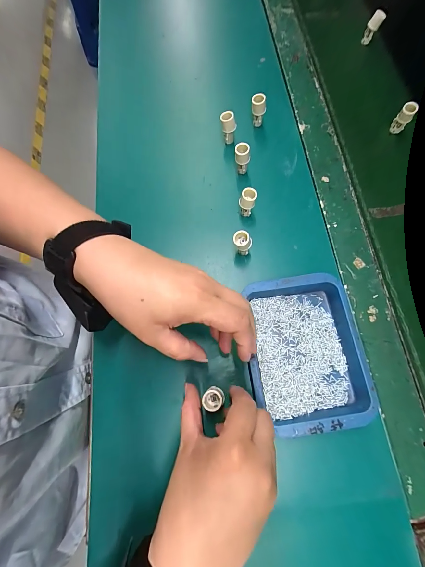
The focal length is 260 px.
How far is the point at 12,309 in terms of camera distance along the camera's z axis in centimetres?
20.7

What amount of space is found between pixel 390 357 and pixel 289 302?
12.7 cm

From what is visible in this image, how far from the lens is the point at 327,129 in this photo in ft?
1.247

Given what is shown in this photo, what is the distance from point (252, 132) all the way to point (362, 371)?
1.193 ft

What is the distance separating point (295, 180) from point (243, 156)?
0.084 metres

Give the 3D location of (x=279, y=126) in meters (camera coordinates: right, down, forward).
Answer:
(0.103, -0.242, 0.391)

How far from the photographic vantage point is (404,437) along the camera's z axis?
0.894 feet

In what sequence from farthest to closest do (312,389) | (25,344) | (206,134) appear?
(206,134) → (312,389) → (25,344)

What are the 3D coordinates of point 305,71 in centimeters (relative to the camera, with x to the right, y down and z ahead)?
(15.2, -34.8, 41.5)

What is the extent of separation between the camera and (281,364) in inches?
11.34

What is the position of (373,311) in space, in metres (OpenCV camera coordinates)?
(0.193, 0.033, 0.308)

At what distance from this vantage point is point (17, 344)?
19.5cm

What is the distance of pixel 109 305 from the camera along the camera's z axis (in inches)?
8.14

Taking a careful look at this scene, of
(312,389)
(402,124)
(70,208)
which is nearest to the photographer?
(70,208)

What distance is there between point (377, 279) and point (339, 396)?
5.87 inches

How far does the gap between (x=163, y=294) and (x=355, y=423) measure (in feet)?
0.738

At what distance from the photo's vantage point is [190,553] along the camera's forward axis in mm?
172

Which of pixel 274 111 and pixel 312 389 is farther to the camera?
pixel 274 111

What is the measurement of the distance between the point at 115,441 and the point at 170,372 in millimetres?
88

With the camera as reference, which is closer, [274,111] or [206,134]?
[274,111]

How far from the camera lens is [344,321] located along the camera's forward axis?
28.6cm

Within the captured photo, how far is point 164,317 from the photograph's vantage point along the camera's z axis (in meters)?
0.197

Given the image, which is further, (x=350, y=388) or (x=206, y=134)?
(x=206, y=134)
